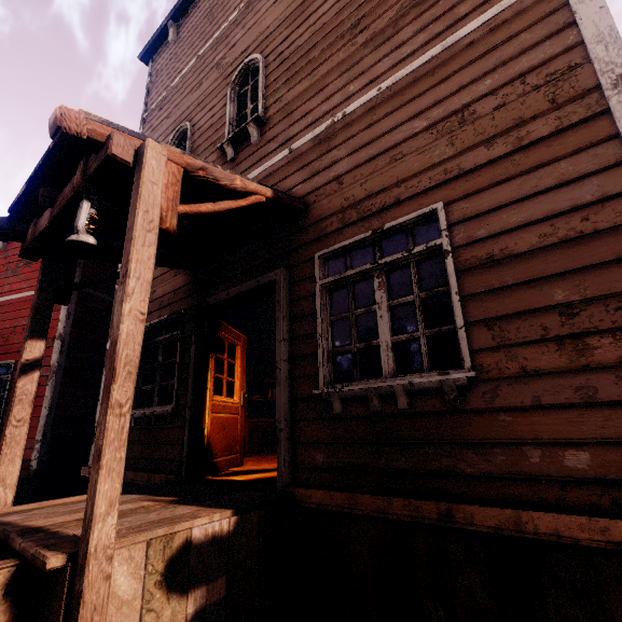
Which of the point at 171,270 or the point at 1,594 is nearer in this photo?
the point at 1,594

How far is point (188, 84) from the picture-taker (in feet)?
24.0

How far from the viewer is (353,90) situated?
13.2 ft

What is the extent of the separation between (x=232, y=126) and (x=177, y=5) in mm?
5178

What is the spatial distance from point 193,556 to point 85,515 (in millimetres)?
807

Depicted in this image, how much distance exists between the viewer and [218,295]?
4654 mm

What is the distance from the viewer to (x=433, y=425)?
261 cm

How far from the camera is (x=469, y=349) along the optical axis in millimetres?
2553

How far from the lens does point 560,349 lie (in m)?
2.21

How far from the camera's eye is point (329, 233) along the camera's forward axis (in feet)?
12.3

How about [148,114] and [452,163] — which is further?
[148,114]

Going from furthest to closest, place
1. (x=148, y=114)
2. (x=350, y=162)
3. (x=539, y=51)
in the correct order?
(x=148, y=114) > (x=350, y=162) > (x=539, y=51)

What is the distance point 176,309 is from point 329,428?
3458mm

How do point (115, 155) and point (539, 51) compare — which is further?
point (539, 51)

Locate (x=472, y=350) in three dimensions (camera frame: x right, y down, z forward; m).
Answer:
(1.21, 0.30, 2.54)

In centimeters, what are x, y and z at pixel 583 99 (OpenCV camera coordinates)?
(196, -152, 245)

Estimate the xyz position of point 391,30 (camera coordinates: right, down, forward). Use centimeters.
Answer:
(90, -310, 384)

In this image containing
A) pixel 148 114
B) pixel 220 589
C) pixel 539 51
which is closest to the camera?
pixel 220 589

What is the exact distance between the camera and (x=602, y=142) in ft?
7.62

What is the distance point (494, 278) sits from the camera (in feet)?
8.40

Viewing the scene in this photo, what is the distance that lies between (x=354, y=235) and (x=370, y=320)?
8.59m

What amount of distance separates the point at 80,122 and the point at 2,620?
9.75 feet

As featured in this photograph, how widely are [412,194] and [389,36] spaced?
81.6 inches
